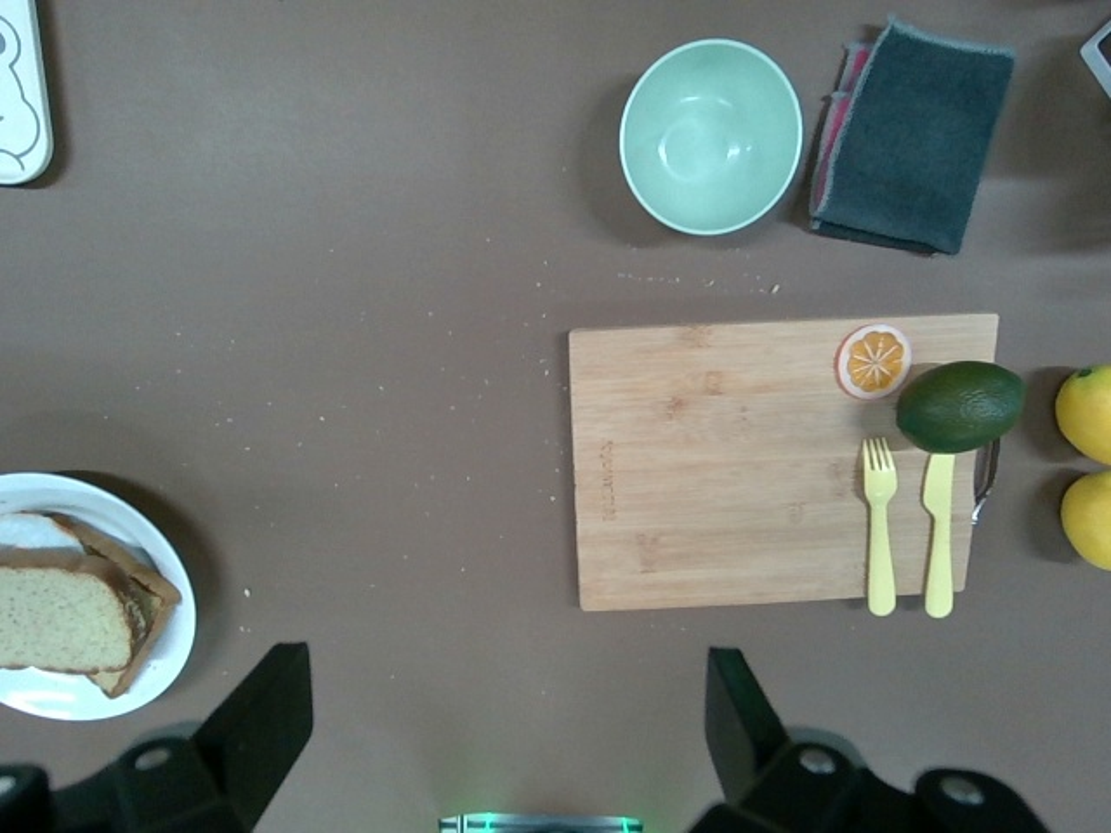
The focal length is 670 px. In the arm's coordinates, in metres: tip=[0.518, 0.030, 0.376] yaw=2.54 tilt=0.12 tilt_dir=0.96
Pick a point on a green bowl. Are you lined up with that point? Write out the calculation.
Green bowl: pixel (712, 122)
Spot straight below the gripper: (541, 383)
Offset right in the image ≈ 0.123 m
Offset up in the image ≈ 0.188 m
Image right, in the arm's axes = (cos(yaw), sin(yaw)) = (cos(2.54), sin(2.54)) = (-0.824, 0.566)
Image up, in the arm's axes = (-sin(yaw), cos(yaw)) = (-0.566, -0.824)
Move = offset right × image right + offset up × image up = 0.123 × (-0.824, 0.566) + 0.188 × (-0.566, -0.824) = (-0.208, -0.085) m
New position = tip + move = (0.518, 0.030) + (-0.208, -0.085) = (0.310, -0.055) m
Distance to move = √((-0.208)² + (-0.085)²) = 0.225 m
Lined up (within 0.02 m)? 0.225 ≥ 0.02, so no
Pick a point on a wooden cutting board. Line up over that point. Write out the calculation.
Wooden cutting board: pixel (719, 432)
Spot straight below the gripper: (541, 383)
Offset right in the image ≈ 0.139 m
Offset up in the image ≈ -0.038 m
Image right, in the arm's axes = (cos(yaw), sin(yaw)) = (cos(2.54), sin(2.54)) = (-0.824, 0.566)
Image up, in the arm's axes = (-sin(yaw), cos(yaw)) = (-0.566, -0.824)
Move = offset right × image right + offset up × image up = 0.139 × (-0.824, 0.566) + (-0.038) × (-0.566, -0.824) = (-0.093, 0.110) m
New position = tip + move = (0.518, 0.030) + (-0.093, 0.110) = (0.425, 0.140) m
Distance to move = √((-0.093)² + 0.110²) = 0.144 m
Already lined up (within 0.02 m)? 0.144 ≥ 0.02, so no
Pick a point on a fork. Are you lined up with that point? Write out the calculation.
Fork: pixel (880, 481)
Spot straight below the gripper: (541, 383)
Offset right in the image ≈ 0.265 m
Offset up in the image ≈ -0.077 m
Image right, in the arm's axes = (cos(yaw), sin(yaw)) = (cos(2.54), sin(2.54)) = (-0.824, 0.566)
Image up, in the arm's axes = (-sin(yaw), cos(yaw)) = (-0.566, -0.824)
Move = offset right × image right + offset up × image up = 0.265 × (-0.824, 0.566) + (-0.077) × (-0.566, -0.824) = (-0.175, 0.213) m
New position = tip + move = (0.518, 0.030) + (-0.175, 0.213) = (0.343, 0.243) m
Distance to move = √((-0.175)² + 0.213²) = 0.276 m
Lined up (within 0.02 m)? 0.276 ≥ 0.02, so no
